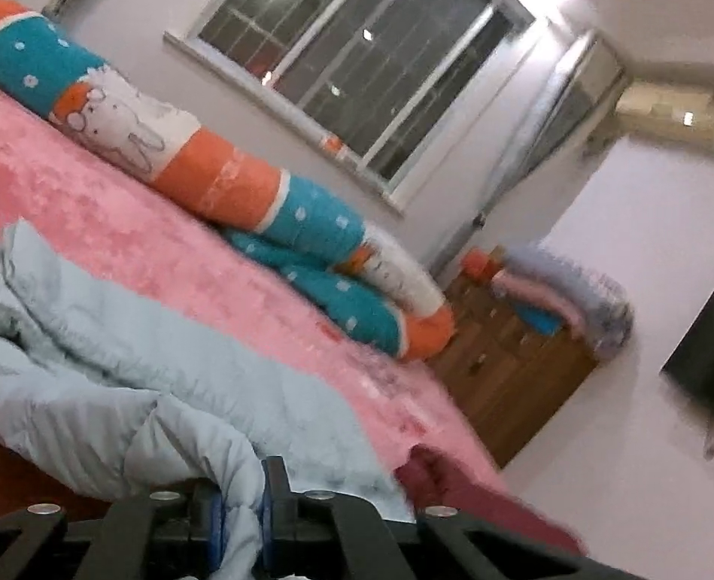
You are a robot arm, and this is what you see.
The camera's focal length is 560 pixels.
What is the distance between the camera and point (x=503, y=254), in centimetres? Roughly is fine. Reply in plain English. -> About 241 cm.
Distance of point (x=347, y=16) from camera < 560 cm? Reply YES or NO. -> YES
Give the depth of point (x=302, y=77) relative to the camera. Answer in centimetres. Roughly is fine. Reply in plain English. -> That's 258 cm.
